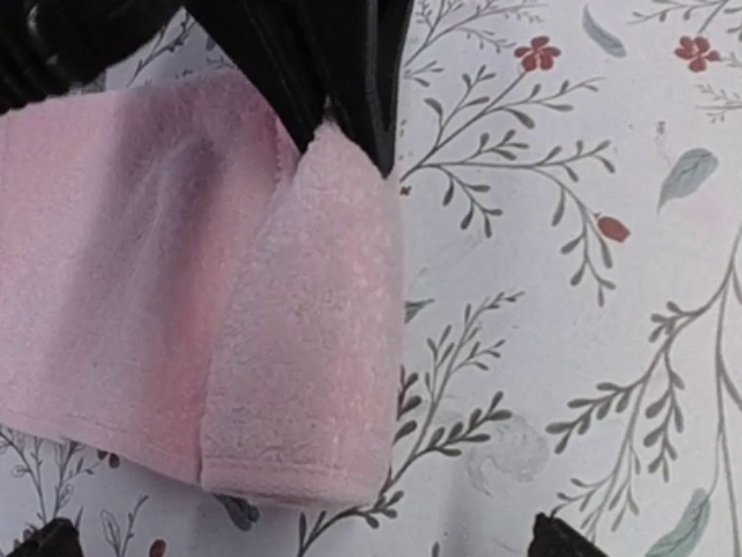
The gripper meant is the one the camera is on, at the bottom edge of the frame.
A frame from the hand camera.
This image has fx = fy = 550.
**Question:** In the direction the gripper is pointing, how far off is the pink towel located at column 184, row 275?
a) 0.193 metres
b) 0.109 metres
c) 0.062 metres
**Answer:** b) 0.109 metres

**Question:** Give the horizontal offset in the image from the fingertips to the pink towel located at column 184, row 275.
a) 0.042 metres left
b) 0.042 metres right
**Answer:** a) 0.042 metres left

